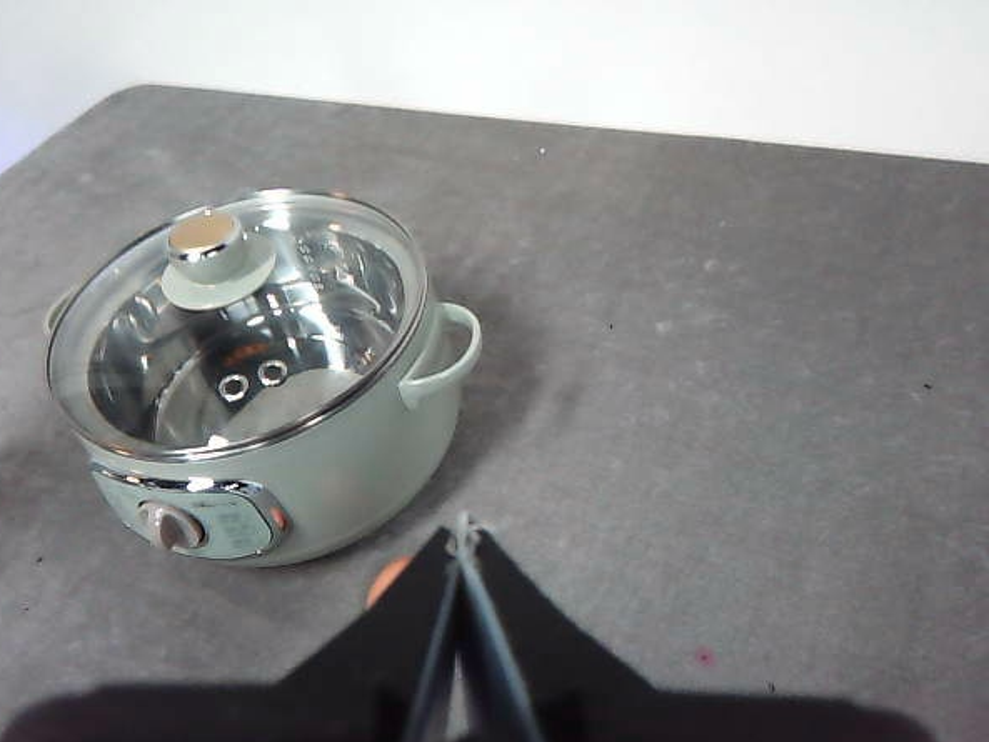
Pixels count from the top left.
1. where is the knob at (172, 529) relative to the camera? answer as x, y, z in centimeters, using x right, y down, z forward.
(-16.6, 7.4, 42.3)
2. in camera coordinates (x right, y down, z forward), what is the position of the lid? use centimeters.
(-15.4, -5.8, 52.9)
